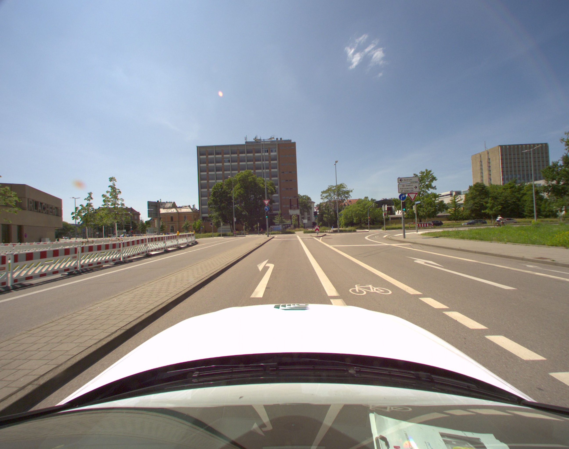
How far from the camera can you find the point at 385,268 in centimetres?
710

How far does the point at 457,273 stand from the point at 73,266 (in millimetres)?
15899

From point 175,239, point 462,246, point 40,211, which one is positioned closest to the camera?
point 462,246

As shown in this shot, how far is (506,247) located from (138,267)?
55.8 feet

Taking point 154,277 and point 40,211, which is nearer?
point 154,277

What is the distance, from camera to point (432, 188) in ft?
186

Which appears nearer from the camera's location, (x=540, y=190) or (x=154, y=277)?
(x=154, y=277)

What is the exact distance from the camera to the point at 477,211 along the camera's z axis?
58.0m

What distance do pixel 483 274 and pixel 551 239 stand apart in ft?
23.9

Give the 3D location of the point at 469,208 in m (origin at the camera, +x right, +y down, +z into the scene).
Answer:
(51.33, -4.22, 60.25)

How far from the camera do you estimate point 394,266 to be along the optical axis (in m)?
7.45

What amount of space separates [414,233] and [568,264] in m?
17.1

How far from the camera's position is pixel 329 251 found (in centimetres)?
1199

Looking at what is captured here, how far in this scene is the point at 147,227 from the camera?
7516cm

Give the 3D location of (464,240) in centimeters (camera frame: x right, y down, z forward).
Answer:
(1178, 113, 1422)

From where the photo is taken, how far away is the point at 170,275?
6171 mm

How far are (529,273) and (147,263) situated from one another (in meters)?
14.3

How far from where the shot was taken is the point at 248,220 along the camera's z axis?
64211 millimetres

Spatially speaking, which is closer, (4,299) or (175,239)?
(4,299)

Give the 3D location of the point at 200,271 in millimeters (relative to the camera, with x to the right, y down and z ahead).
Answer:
(-2813, 1521, 6822)

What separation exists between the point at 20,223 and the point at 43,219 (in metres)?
6.54

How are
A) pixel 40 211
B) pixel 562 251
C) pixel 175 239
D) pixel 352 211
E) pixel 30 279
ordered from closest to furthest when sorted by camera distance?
1. pixel 30 279
2. pixel 562 251
3. pixel 175 239
4. pixel 40 211
5. pixel 352 211

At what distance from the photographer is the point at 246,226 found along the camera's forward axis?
64.3 metres
